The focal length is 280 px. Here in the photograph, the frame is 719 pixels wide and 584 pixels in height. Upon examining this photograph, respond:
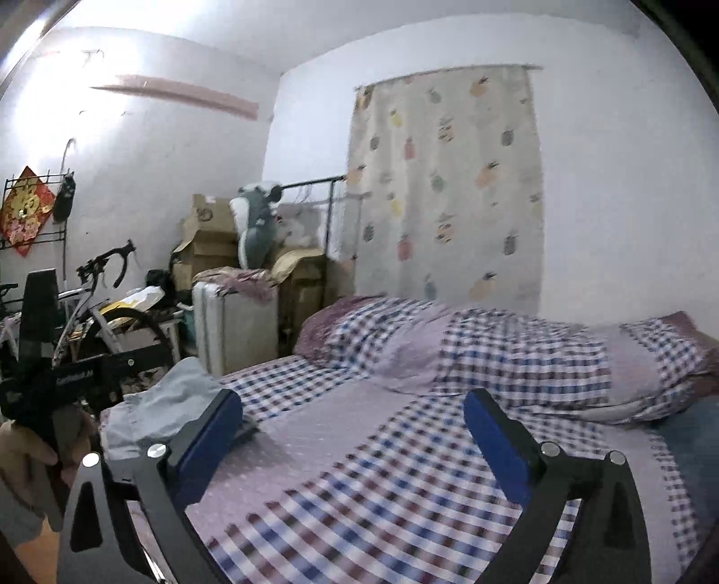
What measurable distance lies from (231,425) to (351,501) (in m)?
0.413

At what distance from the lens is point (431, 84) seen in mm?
1188

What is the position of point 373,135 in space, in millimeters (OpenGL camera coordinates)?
(110, 1078, -1448)

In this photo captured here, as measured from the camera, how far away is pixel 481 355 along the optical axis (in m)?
0.815

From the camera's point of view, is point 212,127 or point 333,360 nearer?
point 333,360

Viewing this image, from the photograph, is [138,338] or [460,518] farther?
[138,338]

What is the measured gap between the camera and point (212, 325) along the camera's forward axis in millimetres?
1176

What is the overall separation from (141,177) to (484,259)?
6.999ft

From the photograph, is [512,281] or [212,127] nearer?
[512,281]

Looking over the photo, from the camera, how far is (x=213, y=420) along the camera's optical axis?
0.082 m

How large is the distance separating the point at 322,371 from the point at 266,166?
1831mm

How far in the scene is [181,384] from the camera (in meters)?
0.550

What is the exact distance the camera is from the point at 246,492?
0.367 meters

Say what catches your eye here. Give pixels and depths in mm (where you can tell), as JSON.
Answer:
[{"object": "bicycle", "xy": [104, 306]}, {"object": "garment", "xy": [166, 404], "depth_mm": 486}]

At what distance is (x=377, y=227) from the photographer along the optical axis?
1.501 metres

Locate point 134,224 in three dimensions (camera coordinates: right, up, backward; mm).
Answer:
(-1436, 568, -1317)

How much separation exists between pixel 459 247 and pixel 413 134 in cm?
71.4

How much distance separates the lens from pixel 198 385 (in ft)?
1.844
